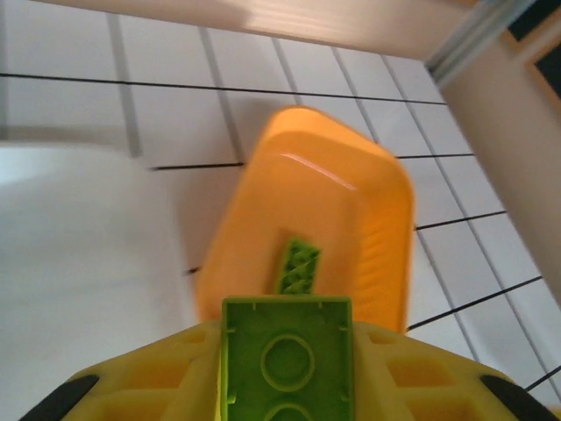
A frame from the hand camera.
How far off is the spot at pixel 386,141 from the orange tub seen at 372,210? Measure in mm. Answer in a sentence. The orange tub seen at 372,210 and the spot at pixel 386,141 sit about 137 mm from each other.
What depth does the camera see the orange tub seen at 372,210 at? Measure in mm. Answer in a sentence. The depth at the orange tub seen at 372,210 is 375 mm.
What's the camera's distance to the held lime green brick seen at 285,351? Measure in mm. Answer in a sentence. The depth of the held lime green brick seen at 285,351 is 88 mm.
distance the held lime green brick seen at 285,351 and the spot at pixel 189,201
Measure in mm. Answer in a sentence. The actual distance between the held lime green brick seen at 285,351 and the spot at pixel 189,201 is close to 244 mm.
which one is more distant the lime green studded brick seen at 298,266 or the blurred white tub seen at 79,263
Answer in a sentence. For the lime green studded brick seen at 298,266 versus the blurred white tub seen at 79,263, the deeper object is the lime green studded brick.
